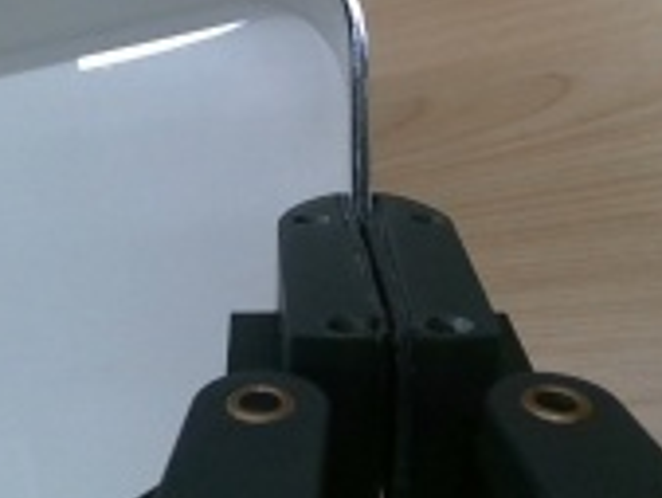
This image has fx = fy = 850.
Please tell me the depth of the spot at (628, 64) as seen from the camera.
Depth: 23.6 centimetres.
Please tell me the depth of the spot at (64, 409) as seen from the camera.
Depth: 14.1 centimetres.
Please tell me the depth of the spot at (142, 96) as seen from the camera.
Depth: 16.0 centimetres.
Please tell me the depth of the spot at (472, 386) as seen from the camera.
Depth: 7.6 centimetres.
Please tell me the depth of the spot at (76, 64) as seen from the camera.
Depth: 17.0 centimetres.
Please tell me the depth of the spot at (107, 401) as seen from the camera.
Depth: 13.5 centimetres.
